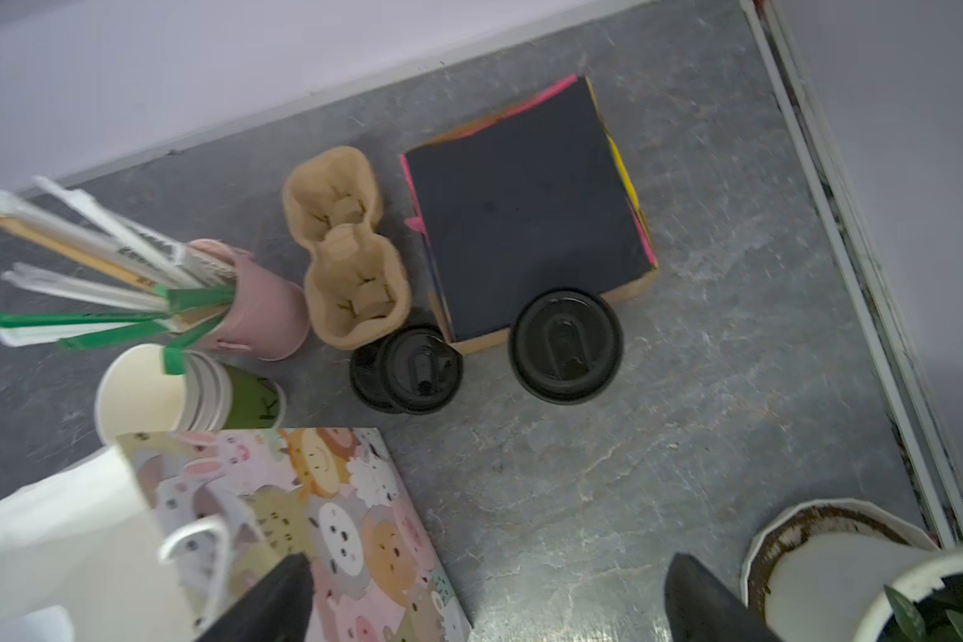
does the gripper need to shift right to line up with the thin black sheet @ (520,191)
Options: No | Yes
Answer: Yes
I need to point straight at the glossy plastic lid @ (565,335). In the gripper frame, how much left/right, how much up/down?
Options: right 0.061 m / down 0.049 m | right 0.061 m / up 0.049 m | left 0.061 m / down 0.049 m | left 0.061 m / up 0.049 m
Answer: right 0.061 m / down 0.049 m
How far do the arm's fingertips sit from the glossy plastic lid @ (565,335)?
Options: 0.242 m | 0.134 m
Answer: 0.242 m
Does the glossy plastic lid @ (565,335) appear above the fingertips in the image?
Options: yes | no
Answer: yes
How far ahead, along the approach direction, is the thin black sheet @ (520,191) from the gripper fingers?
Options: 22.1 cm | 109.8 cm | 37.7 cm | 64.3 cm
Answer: 37.7 cm
